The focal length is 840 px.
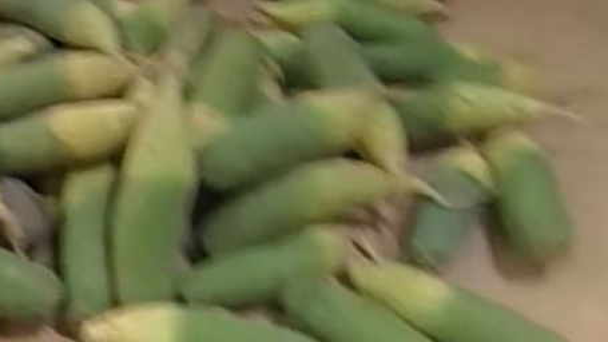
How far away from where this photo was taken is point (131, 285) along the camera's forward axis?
80.2cm

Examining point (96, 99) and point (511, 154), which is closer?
point (96, 99)

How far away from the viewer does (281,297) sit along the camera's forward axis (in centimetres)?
73.5

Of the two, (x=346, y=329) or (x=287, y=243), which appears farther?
(x=287, y=243)

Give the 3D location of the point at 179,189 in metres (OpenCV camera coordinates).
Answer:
(-0.116, 0.017, 0.773)

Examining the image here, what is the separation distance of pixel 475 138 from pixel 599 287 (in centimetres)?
20.5

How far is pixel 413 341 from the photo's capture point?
693 millimetres

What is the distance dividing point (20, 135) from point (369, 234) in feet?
1.20

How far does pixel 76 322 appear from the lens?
0.71m

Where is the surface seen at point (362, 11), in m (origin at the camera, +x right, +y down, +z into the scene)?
(0.073, -0.202, 1.073)

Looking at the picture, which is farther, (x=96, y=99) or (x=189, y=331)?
(x=96, y=99)

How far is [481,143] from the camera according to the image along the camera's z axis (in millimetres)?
924

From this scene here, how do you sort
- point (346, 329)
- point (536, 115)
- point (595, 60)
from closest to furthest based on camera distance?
1. point (346, 329)
2. point (536, 115)
3. point (595, 60)

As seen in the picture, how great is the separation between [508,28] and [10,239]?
2.264 feet

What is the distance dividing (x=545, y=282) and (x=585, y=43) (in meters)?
0.43

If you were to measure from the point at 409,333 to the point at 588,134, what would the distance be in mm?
363

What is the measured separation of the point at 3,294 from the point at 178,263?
166 mm

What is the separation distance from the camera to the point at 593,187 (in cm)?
89.6

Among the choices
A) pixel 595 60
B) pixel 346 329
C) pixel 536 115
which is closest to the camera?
pixel 346 329

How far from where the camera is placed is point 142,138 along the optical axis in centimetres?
75.2

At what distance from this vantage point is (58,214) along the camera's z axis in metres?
0.81

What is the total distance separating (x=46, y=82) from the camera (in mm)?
825

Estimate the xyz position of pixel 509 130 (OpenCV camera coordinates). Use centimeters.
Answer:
(21.3, -4.3, 90.6)
